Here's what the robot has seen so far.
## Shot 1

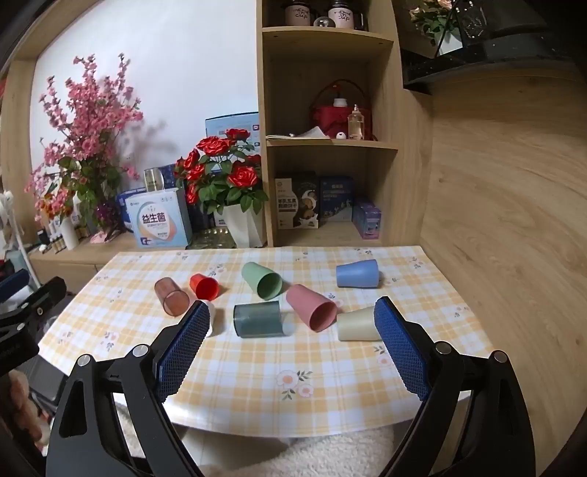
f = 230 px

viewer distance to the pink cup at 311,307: 16.4 inches
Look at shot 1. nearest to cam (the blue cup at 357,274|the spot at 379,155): The blue cup at 357,274
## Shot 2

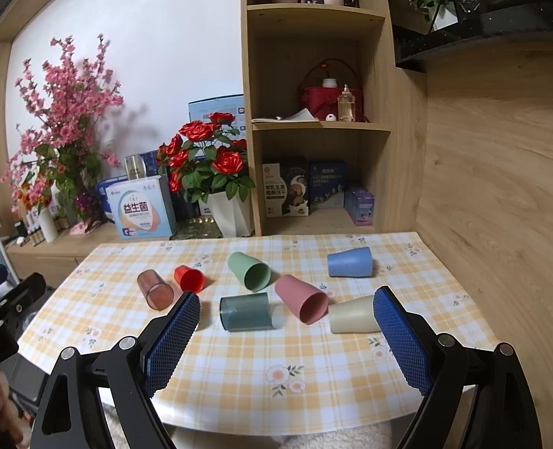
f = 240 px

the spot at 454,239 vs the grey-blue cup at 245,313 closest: The grey-blue cup at 245,313
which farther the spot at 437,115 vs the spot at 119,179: The spot at 119,179
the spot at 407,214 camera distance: 28.3 inches
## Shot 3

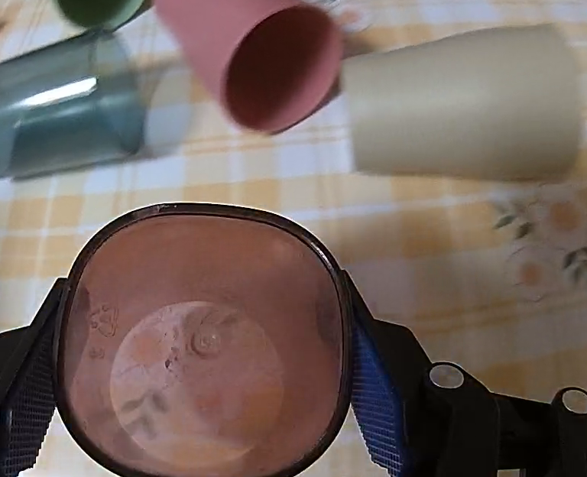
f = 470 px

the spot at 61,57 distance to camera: 7.6 inches
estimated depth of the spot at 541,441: 2.9 inches
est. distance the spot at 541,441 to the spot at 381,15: 10.7 inches
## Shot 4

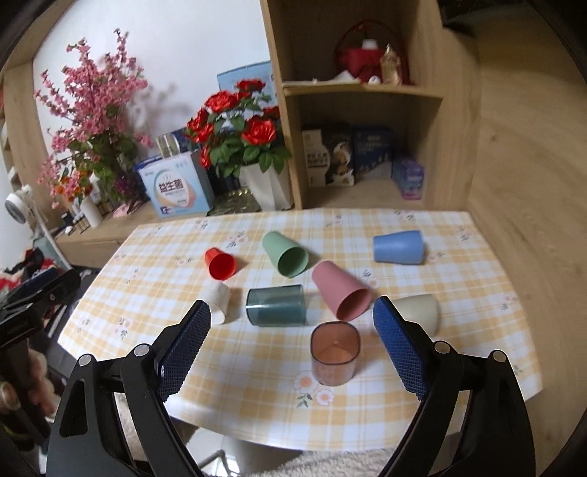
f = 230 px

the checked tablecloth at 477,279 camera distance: 14.4 inches
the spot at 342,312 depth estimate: 14.7 inches
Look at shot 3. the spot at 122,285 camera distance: 3.6 inches
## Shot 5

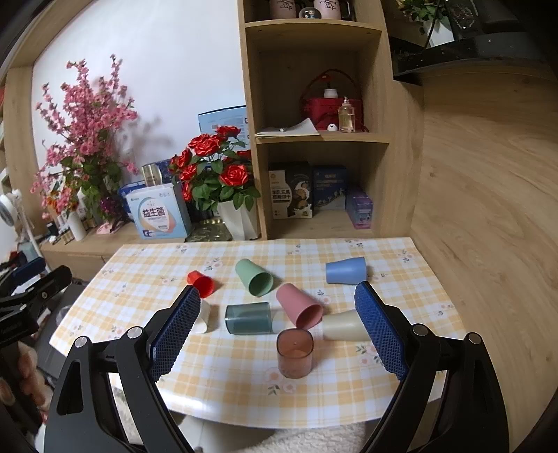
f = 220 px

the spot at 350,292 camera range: 20.3 inches
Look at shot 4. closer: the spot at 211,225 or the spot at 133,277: The spot at 133,277
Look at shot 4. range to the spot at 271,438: 8.9 inches
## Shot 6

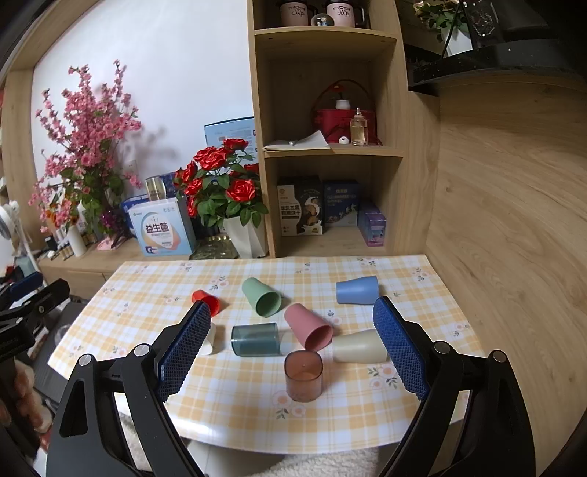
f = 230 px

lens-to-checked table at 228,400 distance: 13.4 inches
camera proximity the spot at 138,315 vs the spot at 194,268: The spot at 138,315
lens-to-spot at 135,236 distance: 42.8 inches
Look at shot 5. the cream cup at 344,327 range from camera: 14.7 inches
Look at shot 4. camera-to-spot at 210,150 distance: 21.0 inches
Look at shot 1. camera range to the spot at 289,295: 19.2 inches
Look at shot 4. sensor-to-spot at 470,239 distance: 18.2 inches
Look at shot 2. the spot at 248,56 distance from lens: 20.7 inches
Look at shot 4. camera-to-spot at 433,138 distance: 19.8 inches
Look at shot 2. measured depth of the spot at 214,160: 24.3 inches
